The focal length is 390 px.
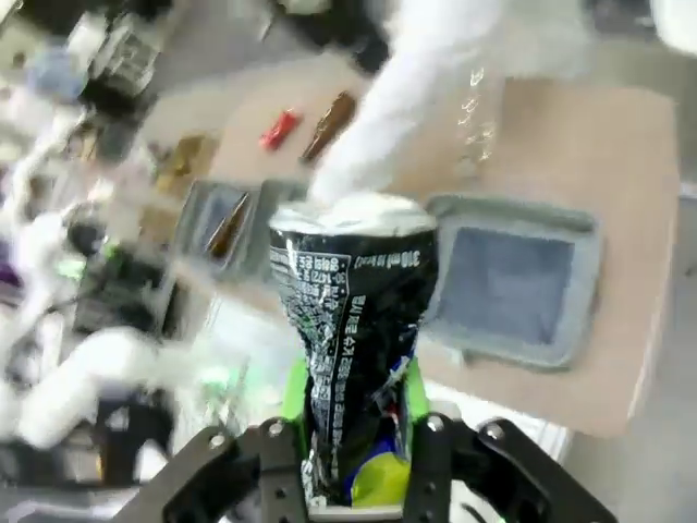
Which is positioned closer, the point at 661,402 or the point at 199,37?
the point at 661,402

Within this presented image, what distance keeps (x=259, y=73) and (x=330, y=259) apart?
3.030m

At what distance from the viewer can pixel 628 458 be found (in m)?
1.006

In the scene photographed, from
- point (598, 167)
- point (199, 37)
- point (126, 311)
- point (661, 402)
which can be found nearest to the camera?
point (598, 167)

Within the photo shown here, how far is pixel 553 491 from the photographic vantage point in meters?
0.076

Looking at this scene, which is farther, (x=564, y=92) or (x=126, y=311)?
(x=126, y=311)

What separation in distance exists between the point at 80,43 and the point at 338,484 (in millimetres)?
4533

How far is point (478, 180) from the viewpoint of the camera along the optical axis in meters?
0.667

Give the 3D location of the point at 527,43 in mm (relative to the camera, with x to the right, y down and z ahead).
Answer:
(325, -410, 581)

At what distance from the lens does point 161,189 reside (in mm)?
2430

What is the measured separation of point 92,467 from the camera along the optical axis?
185.5 centimetres

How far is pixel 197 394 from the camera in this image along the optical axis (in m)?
1.008

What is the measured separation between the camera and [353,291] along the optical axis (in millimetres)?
102

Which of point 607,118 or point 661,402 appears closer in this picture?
point 607,118

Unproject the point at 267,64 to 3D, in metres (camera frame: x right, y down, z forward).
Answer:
(-0.614, -1.534, 2.648)

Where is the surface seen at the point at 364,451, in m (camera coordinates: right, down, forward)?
(0.005, 0.058, 0.116)

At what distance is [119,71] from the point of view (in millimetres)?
3360

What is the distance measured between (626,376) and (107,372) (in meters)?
1.032

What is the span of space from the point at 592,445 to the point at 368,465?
4.626ft

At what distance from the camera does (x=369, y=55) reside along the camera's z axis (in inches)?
60.55

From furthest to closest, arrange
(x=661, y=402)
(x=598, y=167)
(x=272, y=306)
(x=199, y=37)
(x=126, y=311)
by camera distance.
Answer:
(x=199, y=37) → (x=126, y=311) → (x=661, y=402) → (x=272, y=306) → (x=598, y=167)

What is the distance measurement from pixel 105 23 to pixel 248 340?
13.556 ft

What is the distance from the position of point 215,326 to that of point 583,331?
99.2cm
